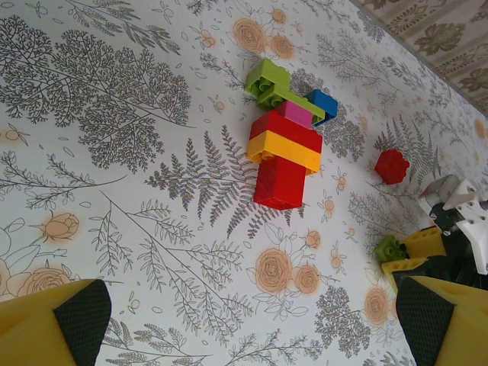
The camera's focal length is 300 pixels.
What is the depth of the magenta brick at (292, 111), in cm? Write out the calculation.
True span ~ 3.5 cm
Opposite edges: (279, 105), (311, 121)
Span in the image = sqrt((311 - 279)**2 + (121 - 105)**2) = 36 px
Distance from the camera = focal length * true span / span in the image = 300 * 3.5 / 36 = 29.2 cm
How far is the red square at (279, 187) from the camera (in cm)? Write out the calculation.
True span ~ 4.6 cm
Opposite edges: (276, 208), (284, 158)
Span in the image = sqrt((284 - 276)**2 + (208 - 158)**2) = 51 px
Distance from the camera = focal length * true span / span in the image = 300 * 4.6 / 51 = 27.1 cm
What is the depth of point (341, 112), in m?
0.361
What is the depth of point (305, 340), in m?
0.277
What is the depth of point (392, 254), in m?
0.341
